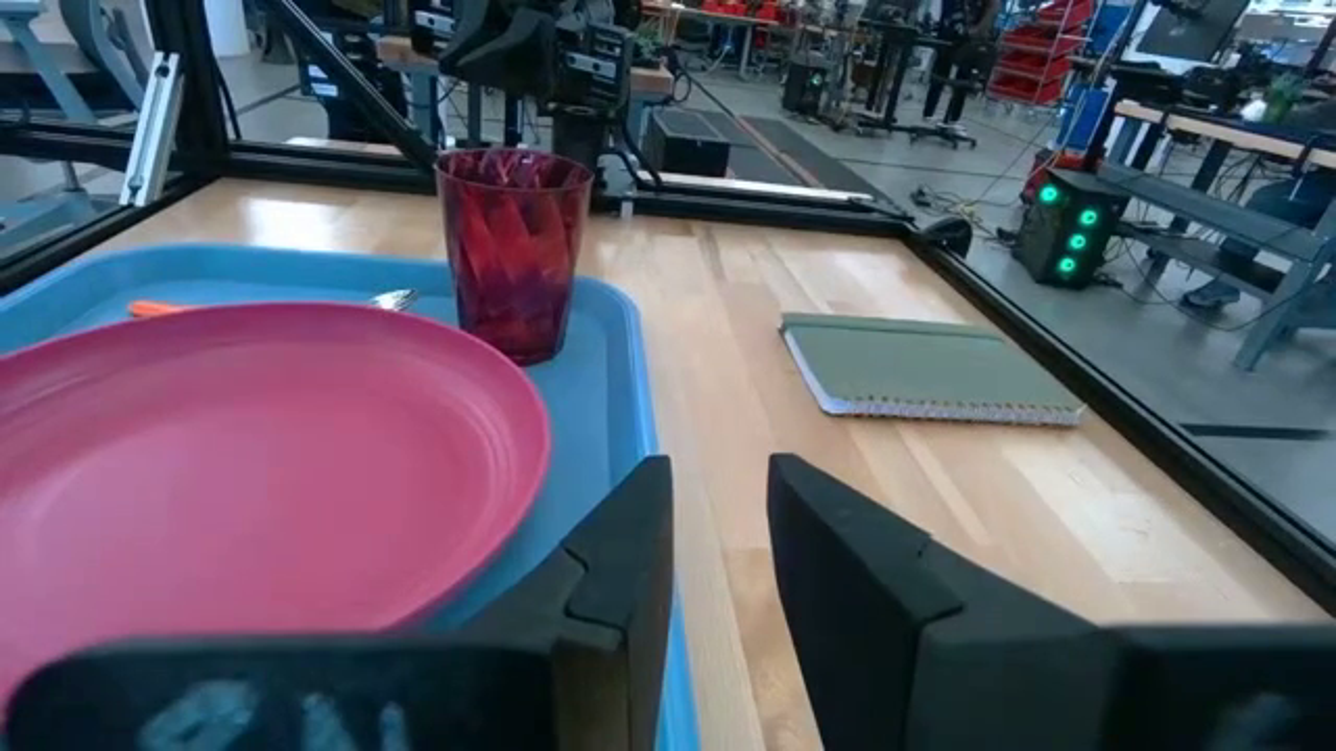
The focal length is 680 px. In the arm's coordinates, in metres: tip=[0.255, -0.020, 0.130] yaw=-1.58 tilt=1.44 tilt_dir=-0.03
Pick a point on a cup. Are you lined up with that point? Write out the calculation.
Cup: pixel (516, 268)
Spot straight below the gripper: below the image
Error right in the image ≈ -0.087 m
Error up in the image ≈ 0.276 m
Image right, in the arm's axes = (cos(yaw), sin(yaw)) = (cos(-1.58), sin(-1.58)) = (-0.009, -1.000)
Image up, in the arm's axes = (-sin(yaw), cos(yaw)) = (1.000, -0.009)
Move = error right * image right + error up * image up = -0.087 * (-0.009, -1.000) + 0.276 * (1.000, -0.009) = (0.277, 0.085) m
Goal = tip + move = (0.255, -0.020) + (0.277, 0.085) = (0.532, 0.065) m
Length of the move = sqrt(0.277^2 + 0.085^2) = 0.290 m
Lined up (within 0.02 m)? 0.290 >= 0.02, so no
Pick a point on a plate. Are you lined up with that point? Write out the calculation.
Plate: pixel (276, 457)
Spot straight below the gripper: below the image
Error right in the image ≈ -0.175 m
Error up in the image ≈ 0.167 m
Image right, in the arm's axes = (cos(yaw), sin(yaw)) = (cos(-1.58), sin(-1.58)) = (-0.009, -1.000)
Image up, in the arm's axes = (-sin(yaw), cos(yaw)) = (1.000, -0.009)
Move = error right * image right + error up * image up = -0.175 * (-0.009, -1.000) + 0.167 * (1.000, -0.009) = (0.169, 0.173) m
Goal = tip + move = (0.255, -0.020) + (0.169, 0.173) = (0.424, 0.153) m
Length of the move = sqrt(0.169^2 + 0.173^2) = 0.242 m
Lined up (within 0.02 m)? 0.242 >= 0.02, so no
